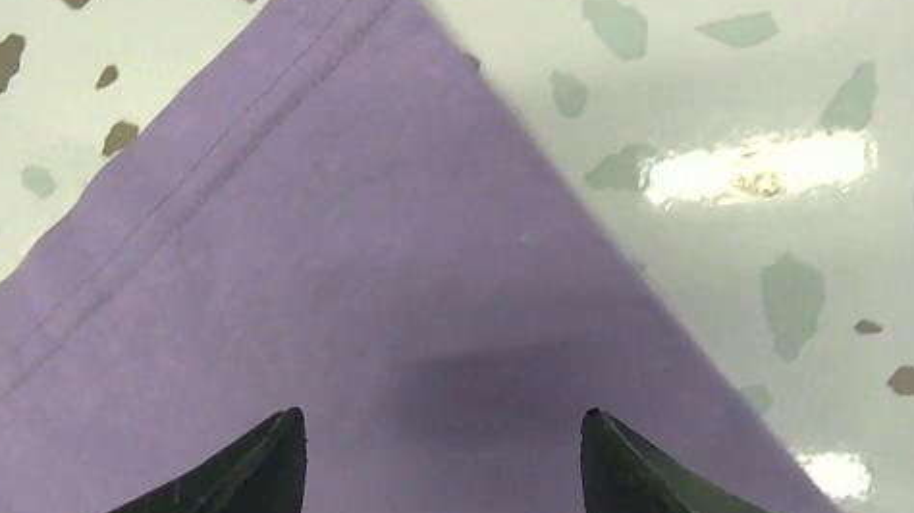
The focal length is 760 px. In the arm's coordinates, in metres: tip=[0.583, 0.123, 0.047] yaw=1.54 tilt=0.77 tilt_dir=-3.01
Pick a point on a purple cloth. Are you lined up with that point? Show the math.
Purple cloth: pixel (336, 234)
Where the gripper would land, going straight down: (459, 401)
Offset right in the image ~ -0.027 m
Offset up in the image ~ 0.038 m
Image right, in the arm's axes = (cos(yaw), sin(yaw)) = (cos(1.54), sin(1.54)) = (0.031, 1.000)
Image up, in the arm's axes = (-sin(yaw), cos(yaw)) = (-1.000, 0.031)
Move = offset right * image right + offset up * image up = -0.027 * (0.031, 1.000) + 0.038 * (-1.000, 0.031) = (-0.039, -0.026) m
Goal = tip + move = (0.583, 0.123) + (-0.039, -0.026) = (0.544, 0.097) m
Distance to move = sqrt((-0.039)**2 + (-0.026)**2) = 0.047 m
Lined up (within 0.02 m)? 0.047 >= 0.02, so no
